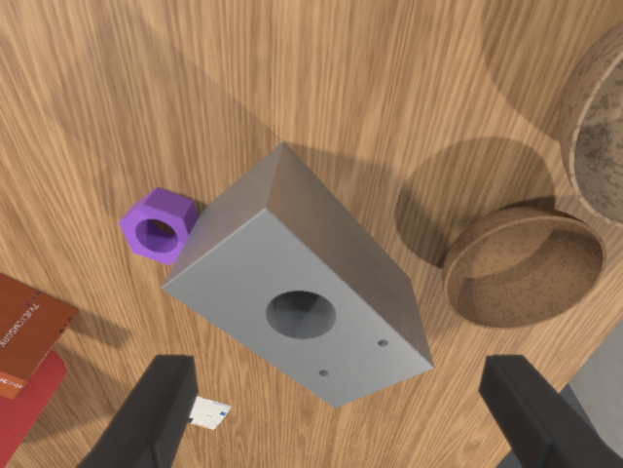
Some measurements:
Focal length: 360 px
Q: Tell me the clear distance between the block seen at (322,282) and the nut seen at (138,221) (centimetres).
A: ~0.5cm
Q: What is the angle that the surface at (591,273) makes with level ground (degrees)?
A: ~83°
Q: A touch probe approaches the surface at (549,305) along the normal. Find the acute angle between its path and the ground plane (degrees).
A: ~12°
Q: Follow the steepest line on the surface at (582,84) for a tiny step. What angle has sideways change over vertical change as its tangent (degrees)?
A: ~18°
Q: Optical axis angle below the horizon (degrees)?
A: ~55°
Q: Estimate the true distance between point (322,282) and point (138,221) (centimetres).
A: ~11.8cm
